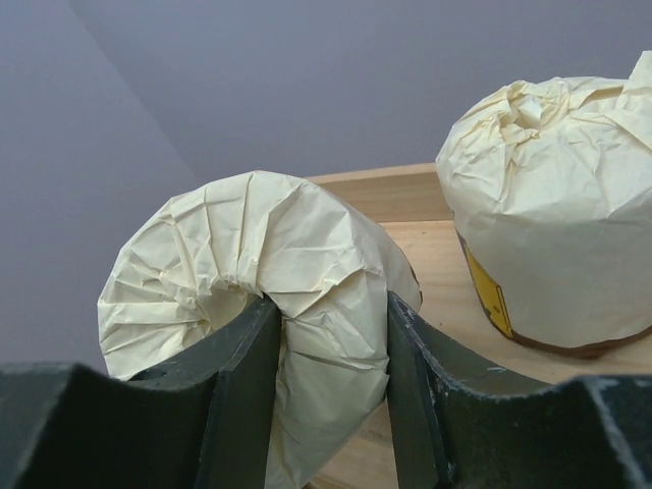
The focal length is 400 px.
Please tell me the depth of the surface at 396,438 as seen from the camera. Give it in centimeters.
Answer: 10.8 centimetres
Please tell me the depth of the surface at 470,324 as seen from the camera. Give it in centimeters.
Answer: 26.8 centimetres
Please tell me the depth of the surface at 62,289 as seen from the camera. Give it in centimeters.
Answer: 63.8 centimetres
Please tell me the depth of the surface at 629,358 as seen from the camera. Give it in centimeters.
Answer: 21.2 centimetres
